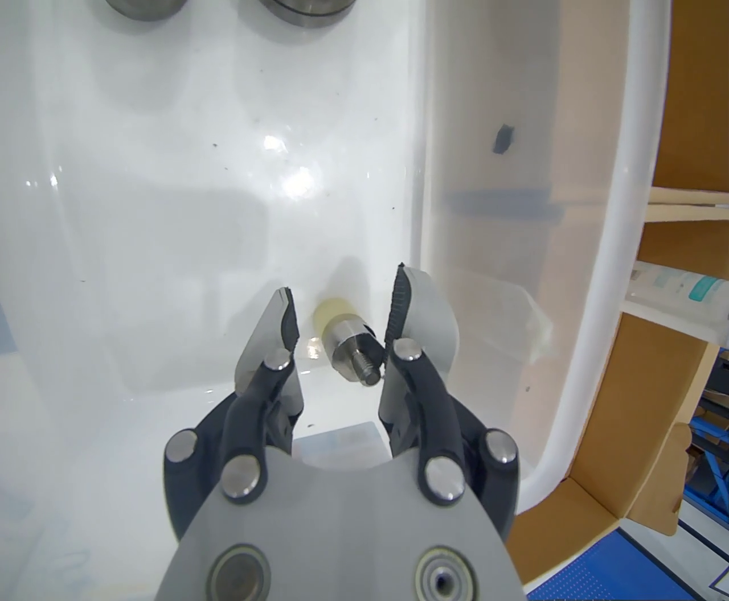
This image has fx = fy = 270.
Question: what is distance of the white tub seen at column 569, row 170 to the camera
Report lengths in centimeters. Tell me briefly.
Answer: Along the camera's viewing axis, the white tub seen at column 569, row 170 is 7.9cm out.

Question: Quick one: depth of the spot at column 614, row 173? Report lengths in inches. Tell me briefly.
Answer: The distance from the camera to the spot at column 614, row 173 is 2.7in.

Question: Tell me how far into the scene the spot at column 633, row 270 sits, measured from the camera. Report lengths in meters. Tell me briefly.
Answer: The camera sees the spot at column 633, row 270 at a depth of 0.183m.

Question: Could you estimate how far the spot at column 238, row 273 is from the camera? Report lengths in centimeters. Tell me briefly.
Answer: Seen from the camera, the spot at column 238, row 273 lies at a depth of 13.7cm.

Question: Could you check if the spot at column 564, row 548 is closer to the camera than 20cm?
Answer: no

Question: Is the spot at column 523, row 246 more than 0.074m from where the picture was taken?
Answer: yes

